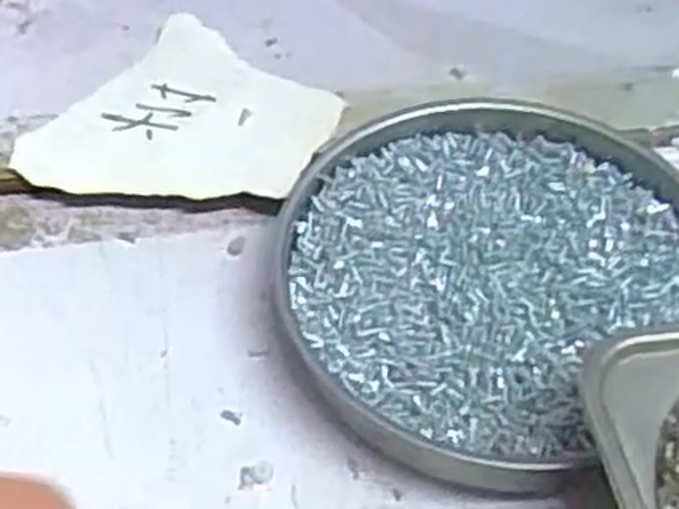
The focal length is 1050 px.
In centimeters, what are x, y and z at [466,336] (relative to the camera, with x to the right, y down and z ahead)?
(3.9, 2.5, 31.7)

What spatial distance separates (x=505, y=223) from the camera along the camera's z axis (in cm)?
34.2

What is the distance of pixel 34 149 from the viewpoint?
1.182 feet

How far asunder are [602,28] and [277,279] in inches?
7.04

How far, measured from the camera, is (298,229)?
1.080 ft

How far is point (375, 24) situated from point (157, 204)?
122mm

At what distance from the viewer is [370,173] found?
345 mm

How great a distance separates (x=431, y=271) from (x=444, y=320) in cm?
1.9

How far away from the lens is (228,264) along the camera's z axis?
0.344 metres

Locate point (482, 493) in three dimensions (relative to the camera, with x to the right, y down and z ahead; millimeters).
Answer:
(40, 66, 290)

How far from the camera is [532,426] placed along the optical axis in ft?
0.966

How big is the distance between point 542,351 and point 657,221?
6.1cm

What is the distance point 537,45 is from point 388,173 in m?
0.100

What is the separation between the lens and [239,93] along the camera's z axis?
38.1 cm

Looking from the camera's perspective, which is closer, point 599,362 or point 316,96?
point 599,362

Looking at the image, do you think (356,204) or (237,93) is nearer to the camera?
(356,204)

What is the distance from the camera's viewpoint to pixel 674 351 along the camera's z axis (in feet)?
0.895

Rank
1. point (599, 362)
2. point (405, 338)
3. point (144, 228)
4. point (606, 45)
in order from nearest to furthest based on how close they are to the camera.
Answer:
point (599, 362) < point (405, 338) < point (144, 228) < point (606, 45)

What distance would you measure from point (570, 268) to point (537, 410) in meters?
0.055

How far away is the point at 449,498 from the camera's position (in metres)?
0.290

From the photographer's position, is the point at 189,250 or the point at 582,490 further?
the point at 189,250

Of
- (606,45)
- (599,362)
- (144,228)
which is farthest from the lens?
(606,45)

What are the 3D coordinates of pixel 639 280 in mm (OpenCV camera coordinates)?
(93, 8, 323)
